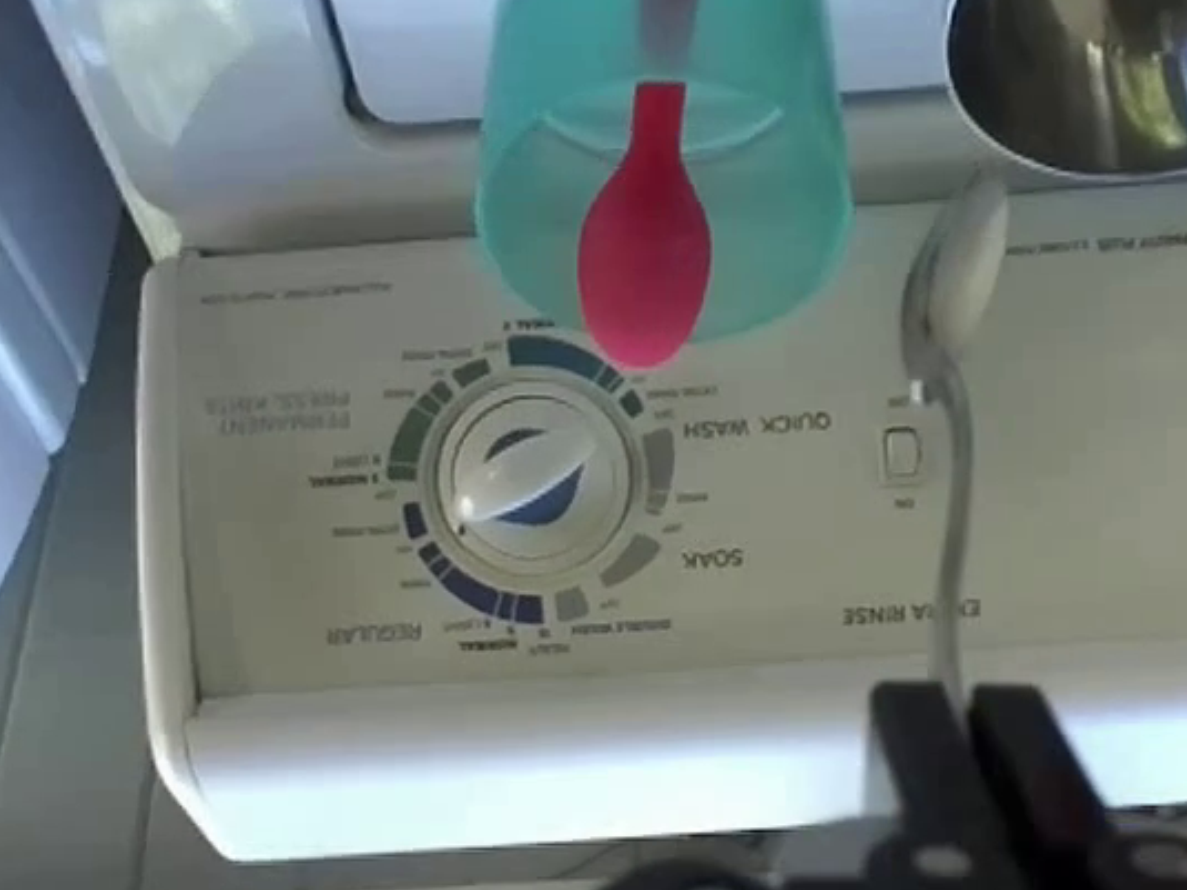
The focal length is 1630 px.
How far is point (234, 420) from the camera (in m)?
0.54
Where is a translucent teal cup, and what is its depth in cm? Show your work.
Location: (600, 36)
Edge pixels: (489, 75), (835, 75)
Apparent size = 835 − 489 = 346 px
Actual size ≈ 8.1 cm
Distance from the camera = focal length × actual size ÷ apparent size = 1630 × 8.1 ÷ 346 = 38.2 cm
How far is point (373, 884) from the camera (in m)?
0.74
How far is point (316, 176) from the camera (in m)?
0.55
